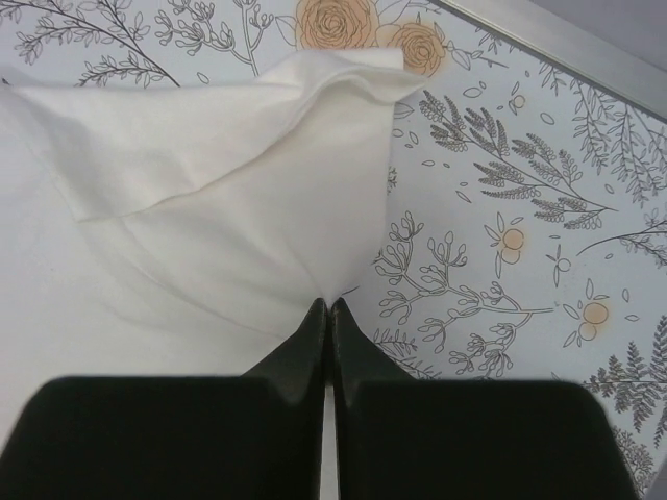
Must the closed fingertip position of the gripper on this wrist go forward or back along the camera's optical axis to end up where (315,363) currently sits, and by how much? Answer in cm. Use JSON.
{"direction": "back", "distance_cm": 6.1}

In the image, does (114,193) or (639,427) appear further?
(639,427)

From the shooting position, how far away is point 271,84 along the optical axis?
0.186 m

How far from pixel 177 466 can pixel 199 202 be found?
17.0 cm

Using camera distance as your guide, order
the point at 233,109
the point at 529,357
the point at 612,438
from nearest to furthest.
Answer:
1. the point at 612,438
2. the point at 233,109
3. the point at 529,357

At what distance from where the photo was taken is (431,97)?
0.199 metres

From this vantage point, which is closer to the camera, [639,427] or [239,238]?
[239,238]

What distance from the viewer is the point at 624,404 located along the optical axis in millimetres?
210

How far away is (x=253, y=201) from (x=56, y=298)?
107mm

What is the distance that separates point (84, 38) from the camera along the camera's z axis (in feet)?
0.634

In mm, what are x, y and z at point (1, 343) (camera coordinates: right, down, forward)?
(-162, 43, 197)

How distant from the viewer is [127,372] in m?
0.198

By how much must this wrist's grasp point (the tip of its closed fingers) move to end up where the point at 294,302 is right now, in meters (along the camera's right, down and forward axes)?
(-0.017, 0.004, 0.047)

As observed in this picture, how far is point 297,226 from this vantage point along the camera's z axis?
19.3 centimetres

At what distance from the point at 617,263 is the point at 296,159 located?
0.169m

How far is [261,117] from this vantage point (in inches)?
7.29

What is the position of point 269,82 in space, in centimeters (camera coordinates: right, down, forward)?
(-3.0, -7.9, 18.9)

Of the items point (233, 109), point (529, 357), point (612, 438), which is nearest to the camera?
point (612, 438)

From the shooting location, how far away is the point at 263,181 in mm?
189

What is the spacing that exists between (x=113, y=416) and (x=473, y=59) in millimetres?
216

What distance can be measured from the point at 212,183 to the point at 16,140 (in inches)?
3.85

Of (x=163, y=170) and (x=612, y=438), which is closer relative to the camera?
(x=612, y=438)

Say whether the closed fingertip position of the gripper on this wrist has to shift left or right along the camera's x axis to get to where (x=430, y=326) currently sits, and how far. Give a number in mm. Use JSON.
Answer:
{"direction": "right", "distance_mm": 50}

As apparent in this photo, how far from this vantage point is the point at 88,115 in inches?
7.46

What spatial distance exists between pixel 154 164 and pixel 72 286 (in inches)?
2.83

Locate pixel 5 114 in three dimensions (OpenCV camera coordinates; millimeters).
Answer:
(-155, -66, 191)

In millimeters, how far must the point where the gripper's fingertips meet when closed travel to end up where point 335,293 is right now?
51
